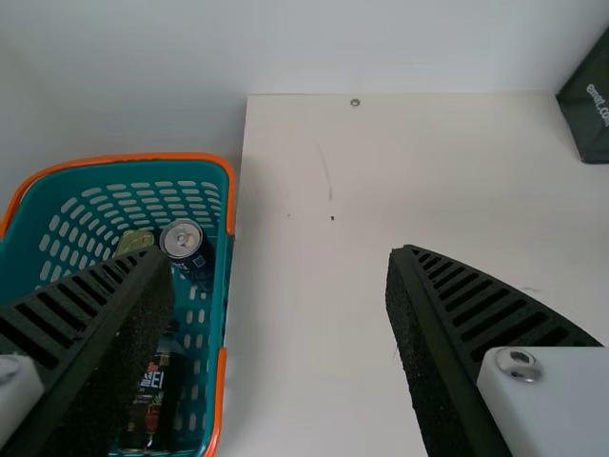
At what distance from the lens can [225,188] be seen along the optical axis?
17.67 inches

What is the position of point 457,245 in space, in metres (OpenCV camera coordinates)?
(0.195, 0.029, 0.472)

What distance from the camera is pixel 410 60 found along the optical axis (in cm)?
53.6

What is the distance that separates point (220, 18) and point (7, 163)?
37.4 centimetres

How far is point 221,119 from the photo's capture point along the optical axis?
2.114 feet

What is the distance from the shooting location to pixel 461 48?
51.6cm

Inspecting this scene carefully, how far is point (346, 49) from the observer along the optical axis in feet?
1.711

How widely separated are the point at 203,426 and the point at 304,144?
0.426 m

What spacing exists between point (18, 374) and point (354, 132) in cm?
53.4

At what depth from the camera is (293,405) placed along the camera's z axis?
0.396 meters

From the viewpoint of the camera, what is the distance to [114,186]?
0.534 metres

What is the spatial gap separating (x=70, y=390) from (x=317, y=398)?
1.220 feet

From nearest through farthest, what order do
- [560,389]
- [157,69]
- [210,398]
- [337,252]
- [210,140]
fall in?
[560,389]
[210,398]
[337,252]
[157,69]
[210,140]

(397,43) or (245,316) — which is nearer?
(245,316)

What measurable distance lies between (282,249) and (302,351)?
0.128m

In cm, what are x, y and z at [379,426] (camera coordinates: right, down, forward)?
(7.8, 21.2, 38.5)

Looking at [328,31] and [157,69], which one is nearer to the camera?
[328,31]

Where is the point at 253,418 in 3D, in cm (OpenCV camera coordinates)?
(-5.4, 20.7, 39.1)

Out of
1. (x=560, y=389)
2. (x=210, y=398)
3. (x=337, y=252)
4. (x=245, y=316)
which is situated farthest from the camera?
(x=337, y=252)

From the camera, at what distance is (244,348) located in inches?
16.65

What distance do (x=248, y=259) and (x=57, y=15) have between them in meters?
0.406

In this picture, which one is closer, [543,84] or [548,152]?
[548,152]

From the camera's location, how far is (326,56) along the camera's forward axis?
533mm
